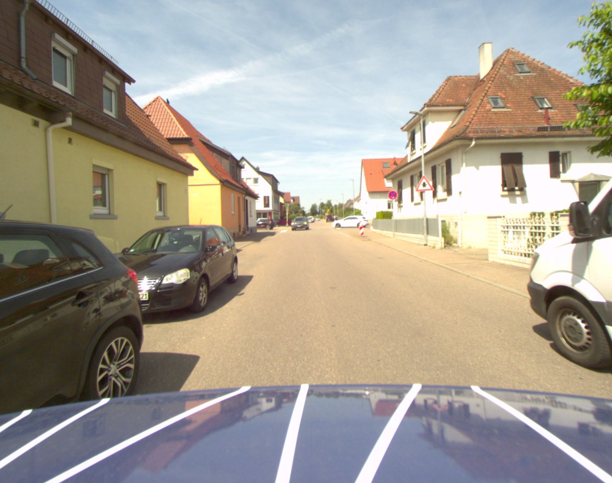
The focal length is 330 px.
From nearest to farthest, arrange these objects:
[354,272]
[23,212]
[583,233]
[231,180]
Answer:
[583,233], [23,212], [354,272], [231,180]

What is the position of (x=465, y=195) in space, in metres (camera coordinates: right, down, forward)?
(6.78, -1.98, 13.98)

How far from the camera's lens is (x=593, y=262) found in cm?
307

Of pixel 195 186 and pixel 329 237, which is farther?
pixel 329 237

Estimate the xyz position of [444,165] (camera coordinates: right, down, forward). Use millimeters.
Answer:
(6847, -3793, 16227)

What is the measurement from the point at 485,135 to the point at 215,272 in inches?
510

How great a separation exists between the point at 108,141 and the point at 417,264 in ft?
32.3

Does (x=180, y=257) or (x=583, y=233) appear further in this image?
(x=180, y=257)

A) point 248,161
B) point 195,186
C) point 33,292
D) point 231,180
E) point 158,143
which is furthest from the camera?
point 248,161

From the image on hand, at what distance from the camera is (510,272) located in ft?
29.3

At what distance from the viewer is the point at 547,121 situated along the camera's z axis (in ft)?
46.8

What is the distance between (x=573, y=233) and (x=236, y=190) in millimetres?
22013

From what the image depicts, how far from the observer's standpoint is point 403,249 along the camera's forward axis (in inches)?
605

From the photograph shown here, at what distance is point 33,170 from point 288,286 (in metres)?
5.71

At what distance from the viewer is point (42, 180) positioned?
653cm

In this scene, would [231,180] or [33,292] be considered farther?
[231,180]

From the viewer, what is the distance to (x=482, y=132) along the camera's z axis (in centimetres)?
1394

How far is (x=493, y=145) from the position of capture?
549 inches

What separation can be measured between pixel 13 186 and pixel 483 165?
1534 centimetres

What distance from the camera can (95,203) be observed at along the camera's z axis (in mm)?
8471

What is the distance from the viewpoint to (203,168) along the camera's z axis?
2004 cm

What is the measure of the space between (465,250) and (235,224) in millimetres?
15461

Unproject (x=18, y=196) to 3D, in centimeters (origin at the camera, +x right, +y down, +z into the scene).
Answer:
(-524, -83, 601)
